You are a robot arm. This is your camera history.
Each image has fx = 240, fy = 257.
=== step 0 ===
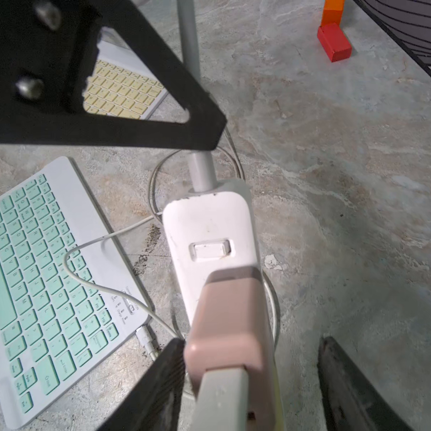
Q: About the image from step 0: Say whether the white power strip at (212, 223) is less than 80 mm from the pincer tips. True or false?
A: true
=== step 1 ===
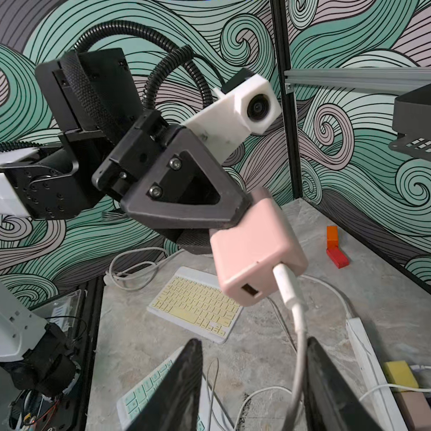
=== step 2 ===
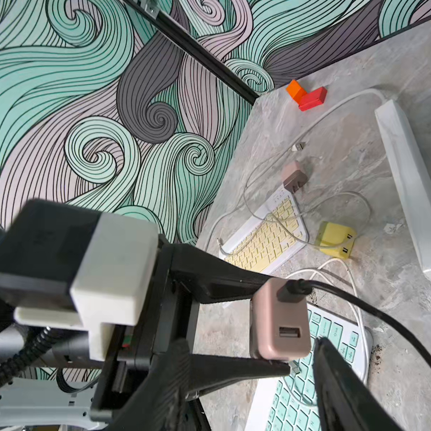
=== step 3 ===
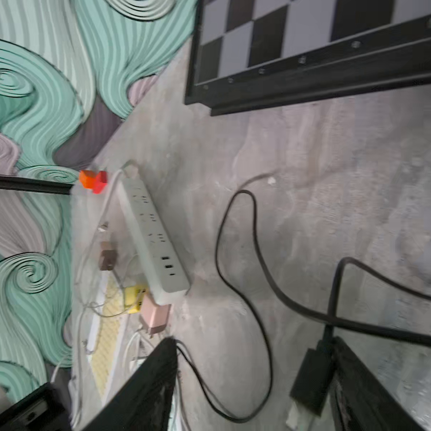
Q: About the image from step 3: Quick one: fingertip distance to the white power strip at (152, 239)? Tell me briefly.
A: About 292 mm.
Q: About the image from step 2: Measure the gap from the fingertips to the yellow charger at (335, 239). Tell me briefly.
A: It's 262 mm.
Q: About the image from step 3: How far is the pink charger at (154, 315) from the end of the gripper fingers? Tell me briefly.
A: Approximately 304 mm.
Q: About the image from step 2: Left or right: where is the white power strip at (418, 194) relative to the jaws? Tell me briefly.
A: Pretty sure it's right.
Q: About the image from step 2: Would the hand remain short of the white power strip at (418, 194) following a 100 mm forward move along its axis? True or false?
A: true
